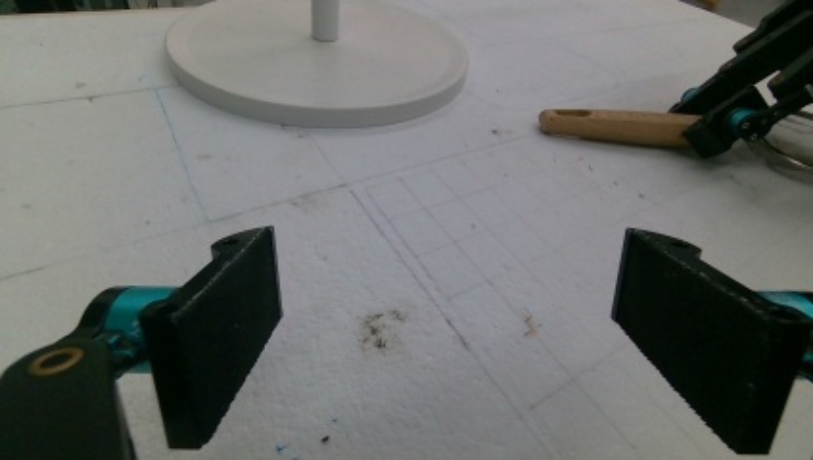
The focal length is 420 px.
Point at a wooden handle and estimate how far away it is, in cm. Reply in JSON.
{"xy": [645, 129], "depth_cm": 25.7}
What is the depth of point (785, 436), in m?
0.137
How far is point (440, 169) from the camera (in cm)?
22.1
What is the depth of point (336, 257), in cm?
17.0
